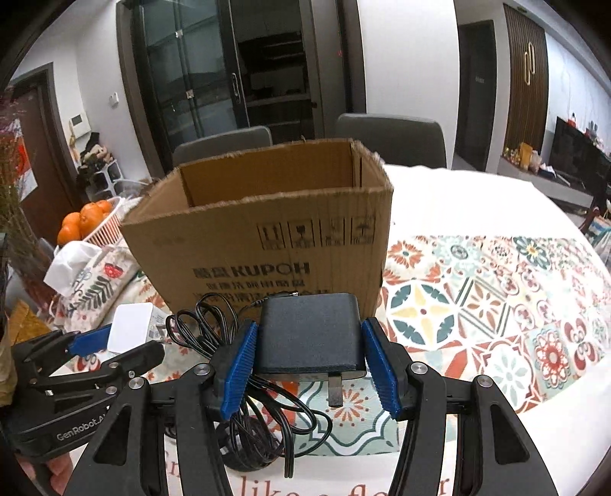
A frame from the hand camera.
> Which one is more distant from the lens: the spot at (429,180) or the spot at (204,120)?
spot at (204,120)
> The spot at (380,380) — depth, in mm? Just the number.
81
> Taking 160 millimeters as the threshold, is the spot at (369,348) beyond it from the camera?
No.
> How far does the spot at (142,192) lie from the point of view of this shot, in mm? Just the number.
1372
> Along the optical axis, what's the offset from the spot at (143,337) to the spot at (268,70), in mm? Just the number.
2233
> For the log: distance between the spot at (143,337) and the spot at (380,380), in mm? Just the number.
150
